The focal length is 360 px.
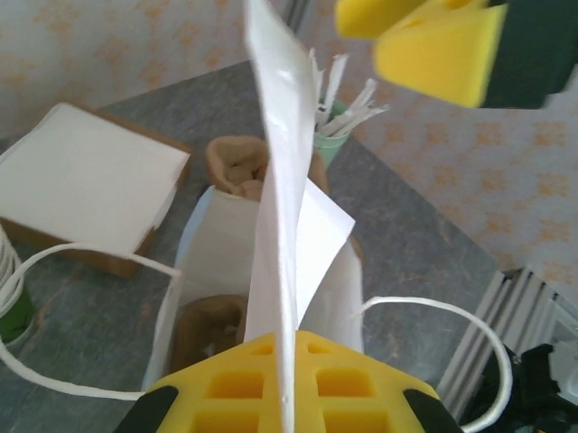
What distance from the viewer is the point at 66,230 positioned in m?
0.423

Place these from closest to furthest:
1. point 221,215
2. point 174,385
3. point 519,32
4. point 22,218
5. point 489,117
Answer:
point 174,385 → point 519,32 → point 221,215 → point 22,218 → point 489,117

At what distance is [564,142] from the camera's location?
58.7cm

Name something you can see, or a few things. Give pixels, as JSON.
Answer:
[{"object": "sheet", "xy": [275, 180]}]

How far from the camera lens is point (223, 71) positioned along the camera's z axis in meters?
0.770

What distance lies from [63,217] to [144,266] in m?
0.116

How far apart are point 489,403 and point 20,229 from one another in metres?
0.665

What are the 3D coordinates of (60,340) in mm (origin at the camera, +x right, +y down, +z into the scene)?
(-257, 142, 404)

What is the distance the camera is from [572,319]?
0.682 m

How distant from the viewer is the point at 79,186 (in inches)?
18.18

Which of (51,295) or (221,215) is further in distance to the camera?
(51,295)

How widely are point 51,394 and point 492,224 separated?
2.590 feet

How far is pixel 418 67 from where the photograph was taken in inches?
4.92

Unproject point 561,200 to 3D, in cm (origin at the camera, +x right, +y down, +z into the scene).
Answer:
(49.5, -3.0, 62.9)

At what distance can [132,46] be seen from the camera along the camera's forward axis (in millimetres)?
576

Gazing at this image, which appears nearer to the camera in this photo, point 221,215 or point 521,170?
point 221,215

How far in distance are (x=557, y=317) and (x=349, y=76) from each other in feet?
2.117

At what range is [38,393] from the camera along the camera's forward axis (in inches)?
14.64
